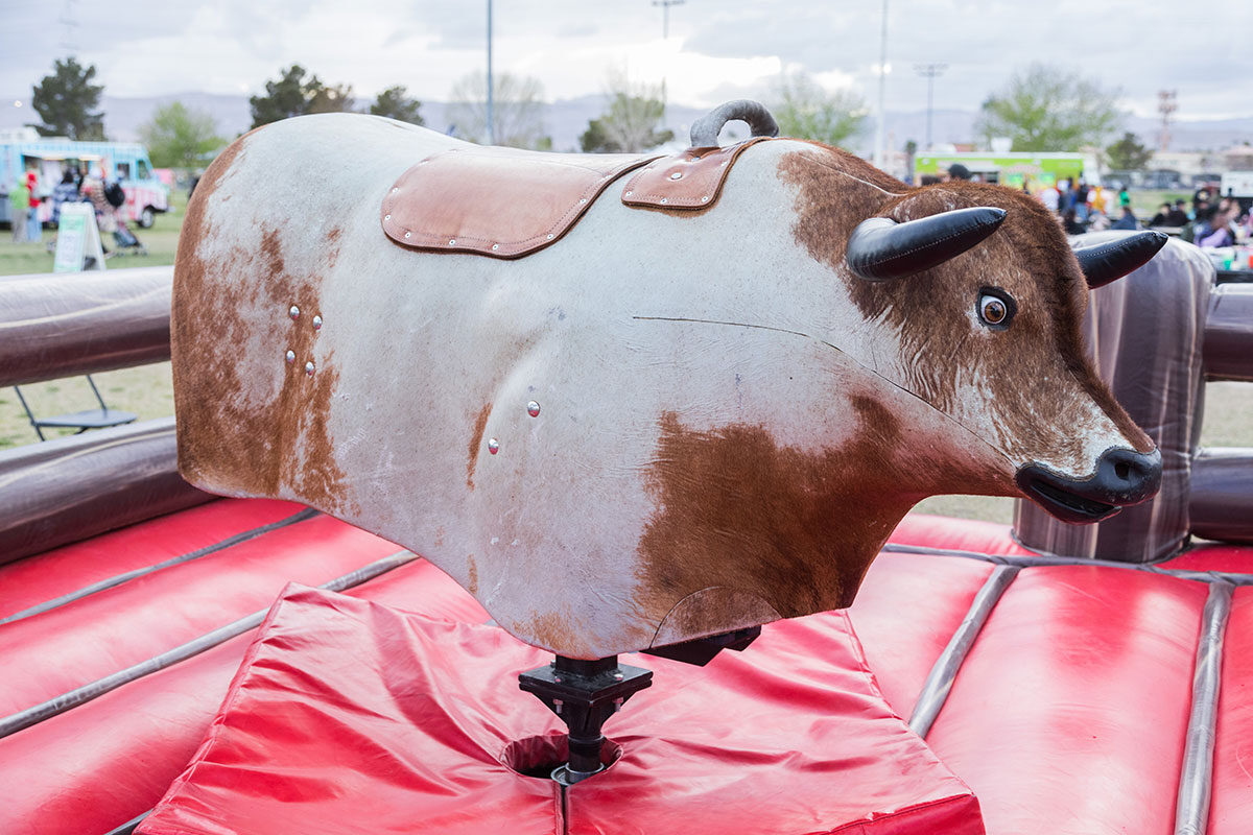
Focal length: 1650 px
What is the true length of the leather saddle, not its size in pixels? (in feet) Tell me briefly.
Around 2.2 ft, longest side.
Report the point-to-point distance between the leather saddle near <553, 188> and the mechanical bull near <632, 365>. (in feet) Tell me briefly.
Roughly 1.2 ft.
